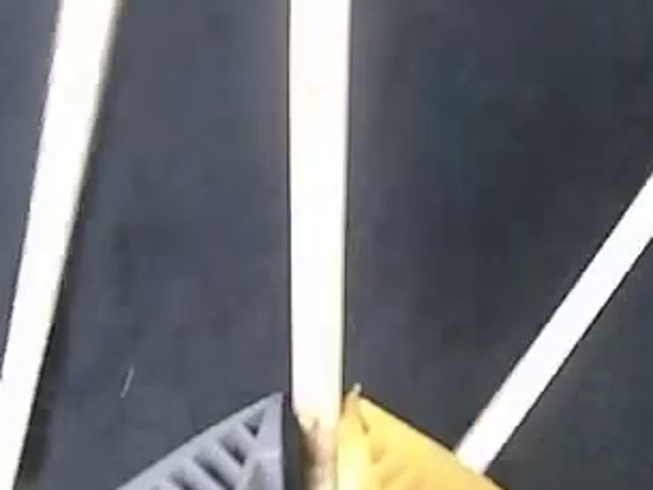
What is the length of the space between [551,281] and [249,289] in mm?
51

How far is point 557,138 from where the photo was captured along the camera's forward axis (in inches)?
6.09

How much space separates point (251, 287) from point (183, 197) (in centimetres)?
1.9

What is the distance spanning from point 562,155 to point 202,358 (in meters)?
0.07

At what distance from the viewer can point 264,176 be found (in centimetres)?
15.9

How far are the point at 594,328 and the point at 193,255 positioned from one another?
0.07 metres

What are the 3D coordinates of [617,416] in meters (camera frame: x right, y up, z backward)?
(0.052, -0.030, -0.171)

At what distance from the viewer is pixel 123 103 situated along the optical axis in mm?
156

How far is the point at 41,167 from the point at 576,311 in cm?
9.2

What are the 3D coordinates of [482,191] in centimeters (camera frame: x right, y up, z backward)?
(2.5, 0.9, -15.8)

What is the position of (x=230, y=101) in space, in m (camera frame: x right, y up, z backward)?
(-0.015, 0.023, -0.155)

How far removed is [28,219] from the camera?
6.43 inches

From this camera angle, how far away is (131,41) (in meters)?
0.15

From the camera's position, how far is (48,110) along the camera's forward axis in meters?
0.16

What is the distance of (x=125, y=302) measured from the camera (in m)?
0.17

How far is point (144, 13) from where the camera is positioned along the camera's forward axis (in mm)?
151

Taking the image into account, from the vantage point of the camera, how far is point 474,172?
0.16 m

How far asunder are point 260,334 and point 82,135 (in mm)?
44
